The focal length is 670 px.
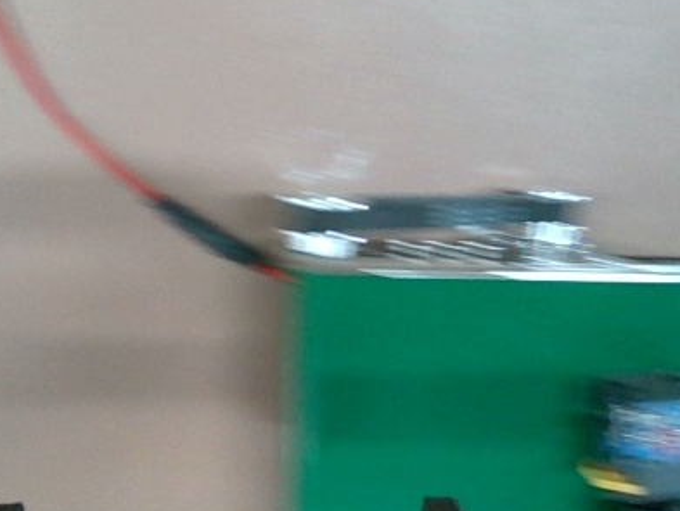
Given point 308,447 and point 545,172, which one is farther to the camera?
point 545,172

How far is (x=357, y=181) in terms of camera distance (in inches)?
12.47

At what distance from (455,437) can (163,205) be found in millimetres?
165

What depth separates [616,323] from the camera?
270 millimetres

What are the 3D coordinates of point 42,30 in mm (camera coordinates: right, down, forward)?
(-132, -100, 286)

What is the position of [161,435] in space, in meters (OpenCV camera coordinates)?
(-0.093, 0.093, 0.340)

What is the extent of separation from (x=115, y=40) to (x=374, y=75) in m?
0.117

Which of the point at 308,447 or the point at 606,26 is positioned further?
the point at 606,26

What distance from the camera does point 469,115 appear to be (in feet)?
1.032

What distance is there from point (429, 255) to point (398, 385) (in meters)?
0.053

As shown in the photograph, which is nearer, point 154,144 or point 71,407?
point 154,144

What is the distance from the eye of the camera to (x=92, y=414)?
0.333 metres

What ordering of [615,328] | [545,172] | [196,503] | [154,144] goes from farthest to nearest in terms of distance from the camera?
[196,503], [545,172], [154,144], [615,328]

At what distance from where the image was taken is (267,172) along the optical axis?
0.312m

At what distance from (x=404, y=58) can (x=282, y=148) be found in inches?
2.65

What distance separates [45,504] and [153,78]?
0.231 metres

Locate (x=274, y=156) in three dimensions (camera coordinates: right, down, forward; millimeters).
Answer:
(-31, -46, 310)

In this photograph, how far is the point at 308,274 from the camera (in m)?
0.256

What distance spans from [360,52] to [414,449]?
17.3 centimetres

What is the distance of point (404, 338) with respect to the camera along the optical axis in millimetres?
264

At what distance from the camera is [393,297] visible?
0.260 meters

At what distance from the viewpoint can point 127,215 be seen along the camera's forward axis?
310 mm

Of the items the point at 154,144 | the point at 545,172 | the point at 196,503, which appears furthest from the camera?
the point at 196,503
